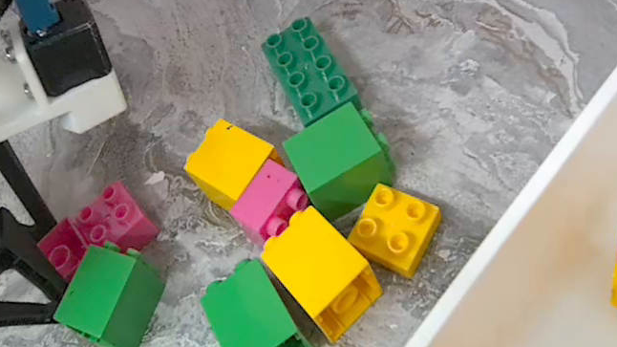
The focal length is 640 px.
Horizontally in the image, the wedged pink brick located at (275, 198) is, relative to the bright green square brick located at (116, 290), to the right.
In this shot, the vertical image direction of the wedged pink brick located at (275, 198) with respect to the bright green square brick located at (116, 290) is up.
